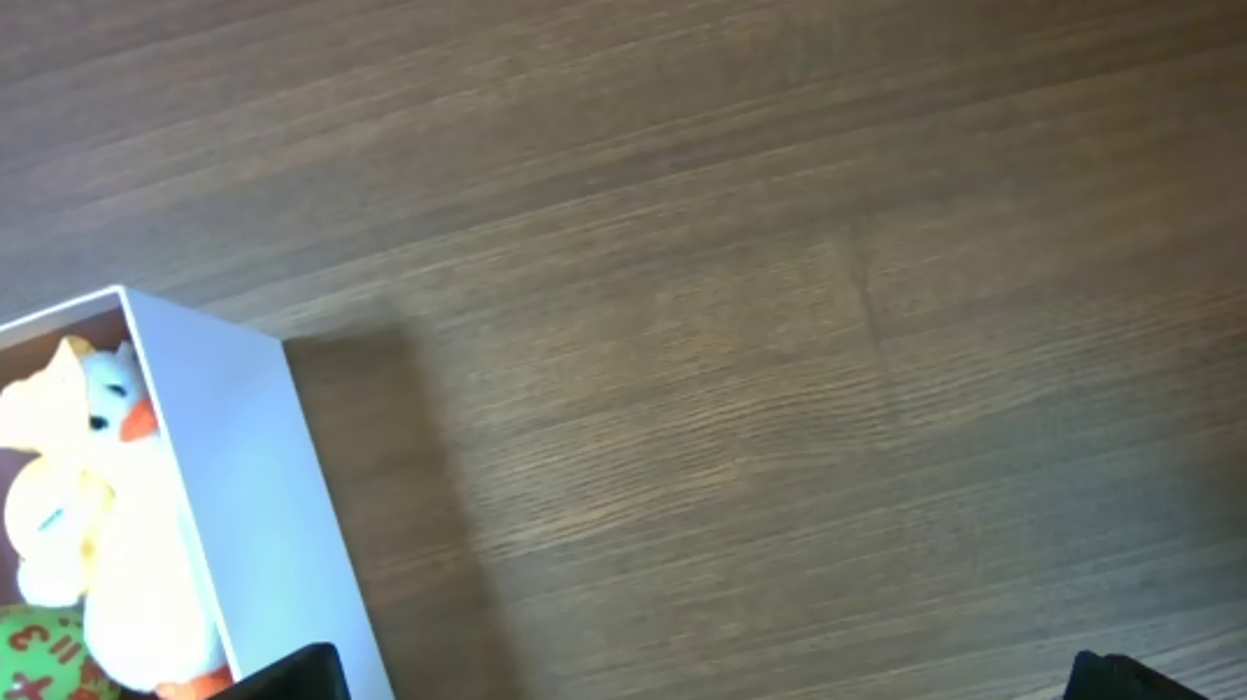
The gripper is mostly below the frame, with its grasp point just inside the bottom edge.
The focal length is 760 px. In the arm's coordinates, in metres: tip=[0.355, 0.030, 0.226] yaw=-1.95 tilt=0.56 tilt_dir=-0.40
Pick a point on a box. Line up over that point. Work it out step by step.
Box: pixel (273, 563)
Where the gripper would land: (723, 559)
Error right in the picture ≈ -0.166 m
Error up in the picture ≈ 0.000 m
Picture right, in the arm's axes = (cos(yaw), sin(yaw)) = (cos(-1.95), sin(-1.95)) = (-0.370, -0.929)
Picture up, in the arm's axes = (-sin(yaw), cos(yaw)) = (0.929, -0.370)
Move = error right × picture right + error up × picture up = -0.166 × (-0.370, -0.929) + 0.000 × (0.929, -0.370) = (0.061, 0.154) m
Goal = tip + move = (0.355, 0.030) + (0.061, 0.154) = (0.416, 0.184) m
Distance to move = √(0.061² + 0.154²) = 0.166 m
Already lined up (within 0.02 m)? 0.166 ≥ 0.02, so no
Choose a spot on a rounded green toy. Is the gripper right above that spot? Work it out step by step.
Rounded green toy: pixel (54, 691)
Where the gripper would land: (723, 559)
Error right in the picture ≈ -0.251 m
Error up in the picture ≈ -0.049 m
Picture right, in the arm's axes = (cos(yaw), sin(yaw)) = (cos(-1.95), sin(-1.95)) = (-0.370, -0.929)
Picture up, in the arm's axes = (-sin(yaw), cos(yaw)) = (0.929, -0.370)
Move = error right × picture right + error up × picture up = -0.251 × (-0.370, -0.929) + (-0.049) × (0.929, -0.370) = (0.047, 0.251) m
Goal = tip + move = (0.355, 0.030) + (0.047, 0.251) = (0.402, 0.281) m
Distance to move = √(0.047² + 0.251²) = 0.255 m
Lined up (within 0.02 m)? 0.255 ≥ 0.02, so no
